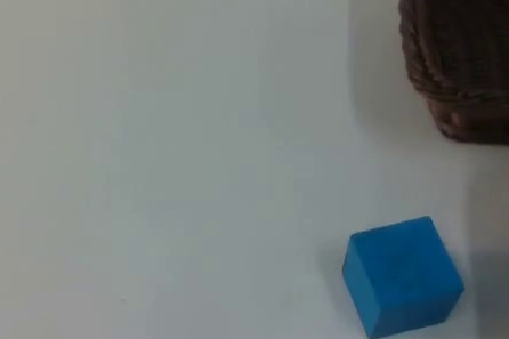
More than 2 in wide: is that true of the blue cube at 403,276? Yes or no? Yes
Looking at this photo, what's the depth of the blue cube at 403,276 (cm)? Close to 39.4 cm.
